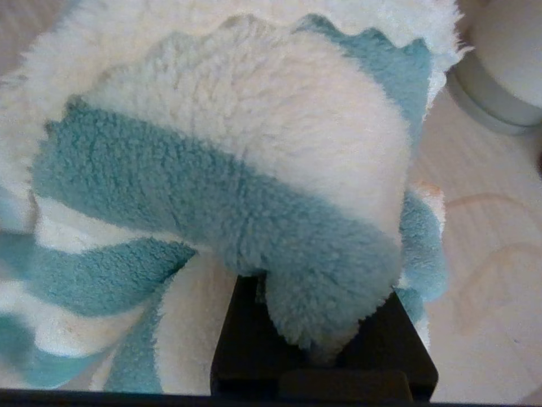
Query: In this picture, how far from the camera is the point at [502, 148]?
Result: 41.3 cm
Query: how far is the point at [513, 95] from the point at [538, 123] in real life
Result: 5.9 cm
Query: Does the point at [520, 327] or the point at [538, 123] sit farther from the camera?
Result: the point at [538, 123]
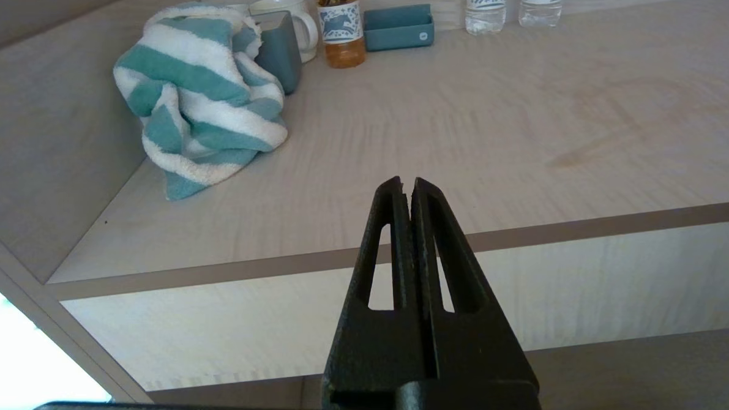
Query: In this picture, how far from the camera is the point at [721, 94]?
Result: 40.6 cm
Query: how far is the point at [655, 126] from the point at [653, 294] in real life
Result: 16.2 cm
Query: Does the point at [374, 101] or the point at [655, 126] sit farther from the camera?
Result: the point at [374, 101]
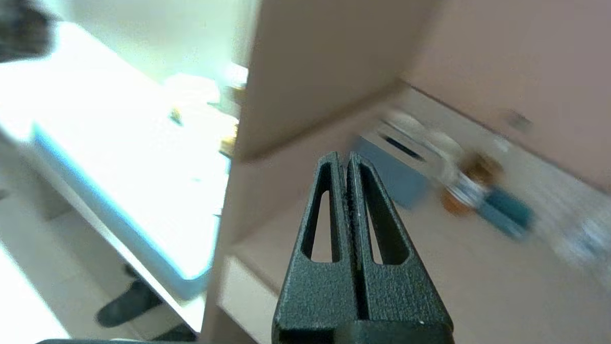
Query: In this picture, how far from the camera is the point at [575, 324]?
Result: 53.2 cm
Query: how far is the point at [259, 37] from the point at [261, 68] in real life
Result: 3.5 cm
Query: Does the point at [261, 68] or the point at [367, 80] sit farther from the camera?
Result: the point at [367, 80]
